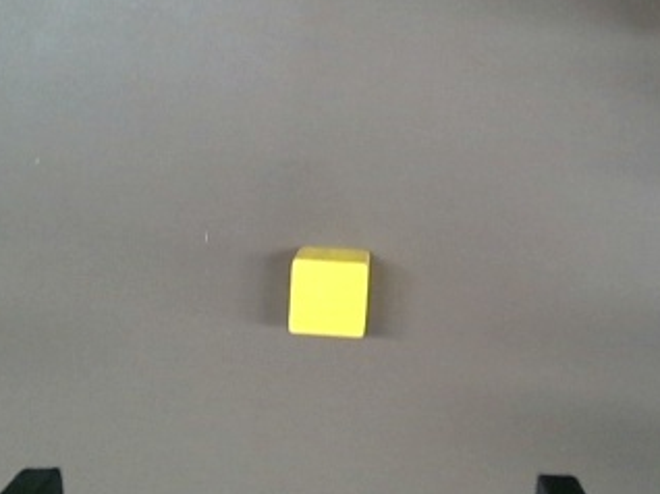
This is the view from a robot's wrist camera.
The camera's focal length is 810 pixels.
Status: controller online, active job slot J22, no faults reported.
**Question:** what is distance of the point at <314, 430> to the camera
Answer in inches. Digits only.
**Answer:** 23.2

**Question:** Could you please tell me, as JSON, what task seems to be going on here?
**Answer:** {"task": "possibly approaching a yellow block to pick it up"}

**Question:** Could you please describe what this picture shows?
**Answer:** A yellow block sits on a plain grey surface, with two dark gripper tips just visible at the bottom corners.

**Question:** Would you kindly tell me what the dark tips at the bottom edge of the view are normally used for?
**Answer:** They appear to be gripper fingers, which are normally used for grasping and holding objects.

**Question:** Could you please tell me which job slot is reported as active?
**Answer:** The active job slot is J22.

**Question:** The point at <301, 13>: less than 29 in from camera? Reply YES or NO.
**Answer:** YES

**Question:** depth from camera for the yellow block at pixel <331, 291>
Answer in inches. Digits only.
**Answer:** 20.3

